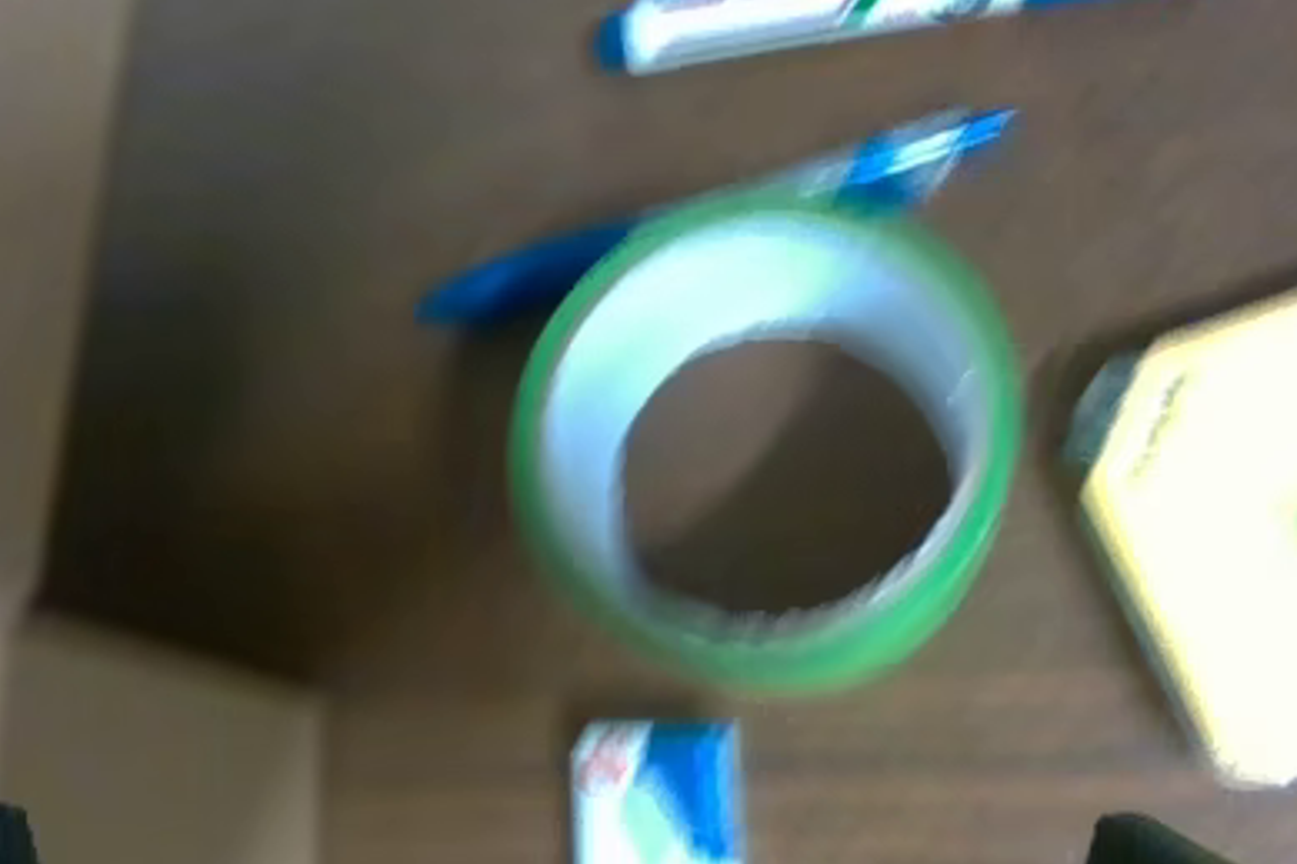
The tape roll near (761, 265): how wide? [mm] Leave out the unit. 90
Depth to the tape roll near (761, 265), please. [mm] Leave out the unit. 220
